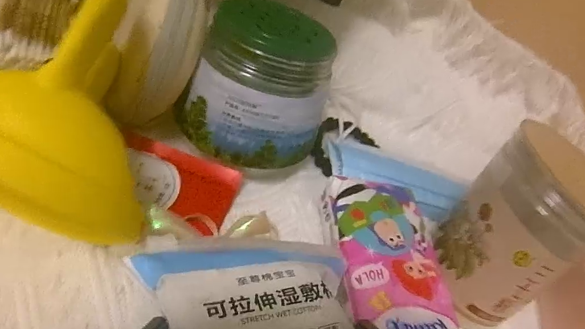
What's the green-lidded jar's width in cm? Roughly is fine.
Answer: roughly 7 cm
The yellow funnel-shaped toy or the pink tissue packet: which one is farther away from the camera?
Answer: the pink tissue packet
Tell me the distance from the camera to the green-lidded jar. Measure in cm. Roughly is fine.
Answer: roughly 19 cm
